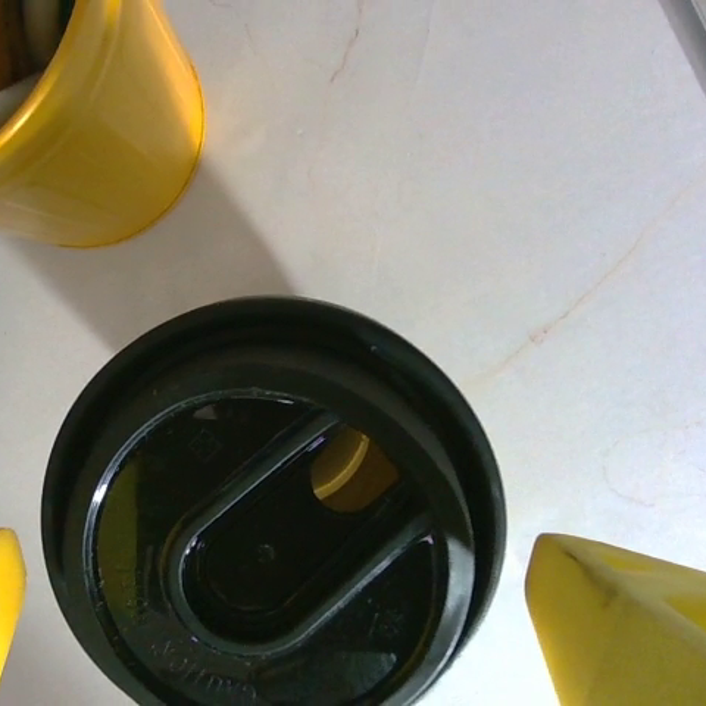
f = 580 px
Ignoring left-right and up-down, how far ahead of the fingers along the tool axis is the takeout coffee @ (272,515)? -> 0.7 cm
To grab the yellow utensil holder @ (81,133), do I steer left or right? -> left
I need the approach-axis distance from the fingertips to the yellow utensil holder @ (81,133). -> 6.2 cm
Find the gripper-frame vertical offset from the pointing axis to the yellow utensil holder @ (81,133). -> up 5.9 cm
